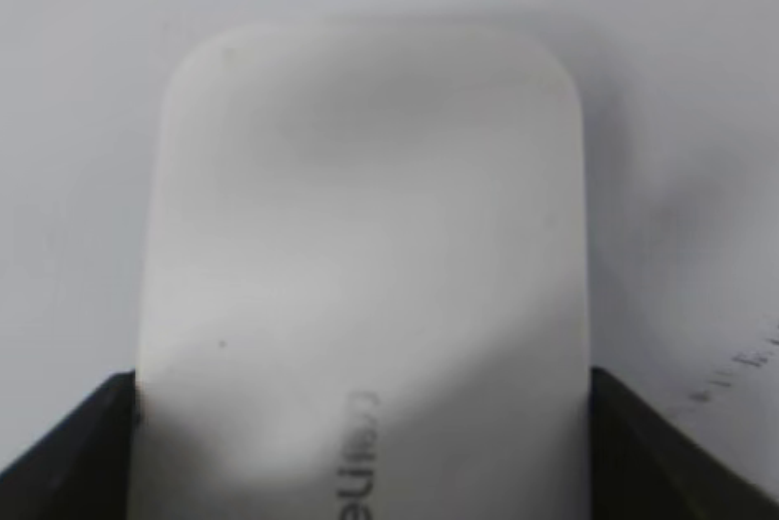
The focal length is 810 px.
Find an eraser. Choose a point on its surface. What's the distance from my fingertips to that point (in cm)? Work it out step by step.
Where the fingertips would meet: pixel (355, 425), depth ≈ 12.1 cm
Eraser: pixel (363, 337), depth ≈ 10.8 cm
Ahead = object depth - fingertip depth = 10.8 - 12.1 = -1.3 cm
Right of the fingertips ≈ 0.1 cm
Down from the fingertips ≈ -1.4 cm
Total distance = √(ahead² + right² + down²) = √((-1.3)² + 0.1² + (-1.4)²) = 1.9 cm
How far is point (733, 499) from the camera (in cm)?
8.5
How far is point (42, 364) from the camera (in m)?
0.156
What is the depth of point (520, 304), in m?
0.110
